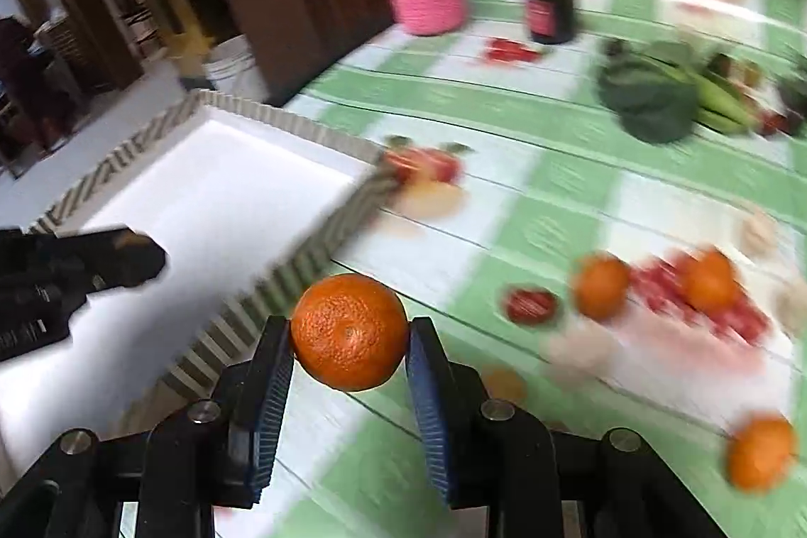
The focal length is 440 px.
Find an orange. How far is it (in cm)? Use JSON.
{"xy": [348, 322], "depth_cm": 11.4}
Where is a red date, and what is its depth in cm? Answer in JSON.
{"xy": [525, 306], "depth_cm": 18.8}
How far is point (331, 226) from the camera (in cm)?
24.1
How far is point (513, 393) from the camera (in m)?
0.159
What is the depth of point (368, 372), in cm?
11.2
